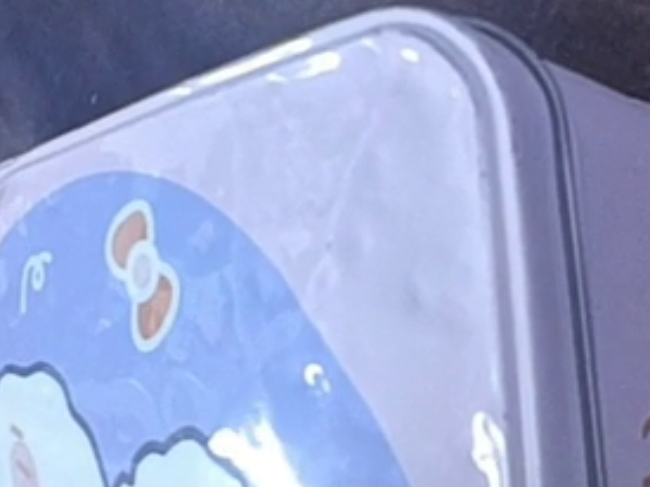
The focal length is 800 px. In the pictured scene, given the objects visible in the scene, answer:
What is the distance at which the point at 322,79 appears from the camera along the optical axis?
10.2 centimetres

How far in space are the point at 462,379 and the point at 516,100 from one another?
0.031 metres

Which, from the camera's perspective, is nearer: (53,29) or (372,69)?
(372,69)

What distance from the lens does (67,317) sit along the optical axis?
0.143 m

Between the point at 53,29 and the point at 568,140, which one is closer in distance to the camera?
the point at 568,140

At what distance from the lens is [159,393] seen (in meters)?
0.121

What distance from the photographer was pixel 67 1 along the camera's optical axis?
1.021ft

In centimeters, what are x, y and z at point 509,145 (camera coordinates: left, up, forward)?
(-2.0, 1.0, 8.4)

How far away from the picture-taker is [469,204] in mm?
85

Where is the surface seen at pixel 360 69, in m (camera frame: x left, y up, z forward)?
(-0.004, 0.021, 0.097)

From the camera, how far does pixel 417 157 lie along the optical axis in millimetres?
90

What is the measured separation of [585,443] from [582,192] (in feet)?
0.095

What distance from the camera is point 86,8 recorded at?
0.297 m

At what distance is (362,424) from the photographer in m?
0.092

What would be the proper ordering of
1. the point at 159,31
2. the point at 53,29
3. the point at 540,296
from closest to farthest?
1. the point at 540,296
2. the point at 159,31
3. the point at 53,29

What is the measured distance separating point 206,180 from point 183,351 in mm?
25

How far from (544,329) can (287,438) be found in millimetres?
38

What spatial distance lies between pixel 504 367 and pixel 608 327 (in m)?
0.017

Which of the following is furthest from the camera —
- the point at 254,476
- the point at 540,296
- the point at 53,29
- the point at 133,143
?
the point at 53,29

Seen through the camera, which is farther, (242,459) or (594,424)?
(242,459)

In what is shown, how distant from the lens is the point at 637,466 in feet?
0.292

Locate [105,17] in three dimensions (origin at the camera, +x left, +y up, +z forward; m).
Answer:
(0.083, 0.082, 0.284)
